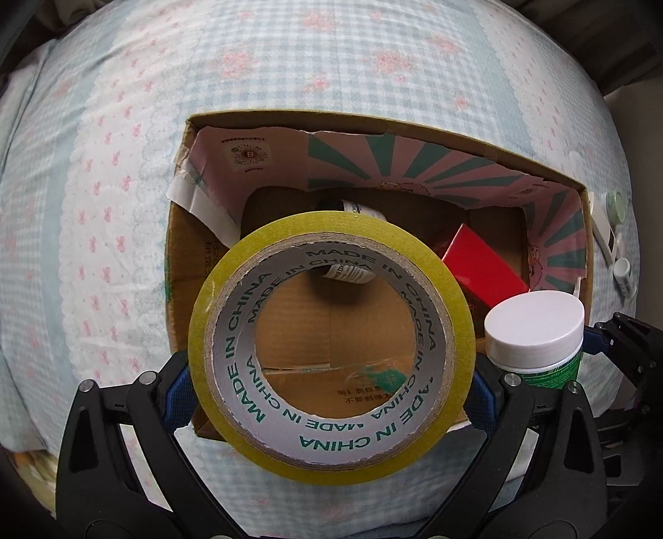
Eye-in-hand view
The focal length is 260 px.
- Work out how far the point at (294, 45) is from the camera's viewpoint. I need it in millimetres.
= 214
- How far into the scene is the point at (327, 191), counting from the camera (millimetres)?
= 207
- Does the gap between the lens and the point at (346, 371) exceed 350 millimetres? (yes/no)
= No.
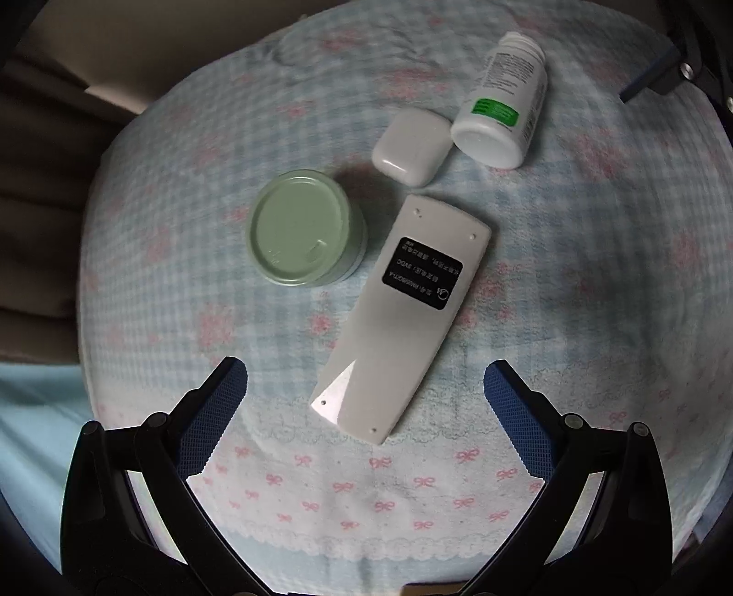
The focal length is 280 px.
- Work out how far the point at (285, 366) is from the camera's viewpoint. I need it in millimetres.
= 196
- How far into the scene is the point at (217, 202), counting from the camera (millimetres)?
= 225
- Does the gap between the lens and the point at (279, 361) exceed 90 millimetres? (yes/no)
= Yes.
